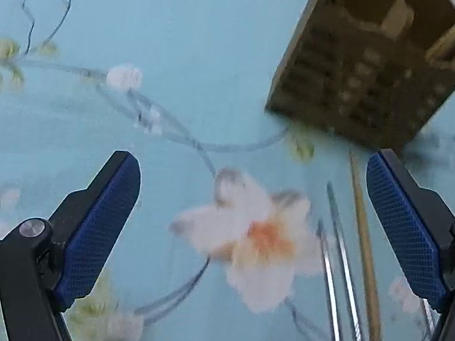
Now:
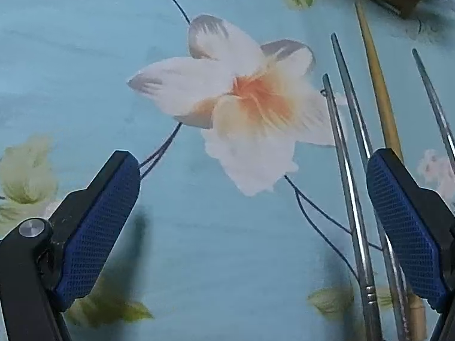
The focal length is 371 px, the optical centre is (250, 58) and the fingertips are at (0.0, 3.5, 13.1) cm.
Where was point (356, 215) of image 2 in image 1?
[336, 327]
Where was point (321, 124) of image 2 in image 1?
[314, 259]
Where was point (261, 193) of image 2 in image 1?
[266, 312]
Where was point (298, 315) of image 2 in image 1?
out of view
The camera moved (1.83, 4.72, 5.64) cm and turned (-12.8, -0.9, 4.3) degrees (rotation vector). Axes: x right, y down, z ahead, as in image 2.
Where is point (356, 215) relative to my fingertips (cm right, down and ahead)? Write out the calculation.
Same point in image 1: (336, 327)
Lens distortion: too large to triangulate
Estimated depth ≈ 16.4 cm
Right of the camera ≈ 5.2 cm
Down from the camera ≈ 7.7 cm
From the fingertips = (right, down, depth) - fingertips = (5.2, 7.7, 16.4) - (0.0, 3.5, 13.1) = (5.2, 4.2, 3.3) cm
Between the fingers? no
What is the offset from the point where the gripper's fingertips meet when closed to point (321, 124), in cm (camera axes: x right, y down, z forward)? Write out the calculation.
Same point in image 1: (314, 259)
Lens distortion: too large to triangulate
Estimated depth ≈ 19.6 cm
Right of the camera = (x - centre x) * depth / focal length = (321 - 250) * 19.6 / 371 = 3.8 cm
Down from the camera = (y - centre y) * depth / focal length = (124 - 58) * 19.6 / 371 = 3.5 cm
From the fingertips = (right, down, depth) - fingertips = (3.8, 3.5, 19.6) - (0.0, 3.5, 13.1) = (3.8, 0.0, 6.5) cm
Between the fingers? no
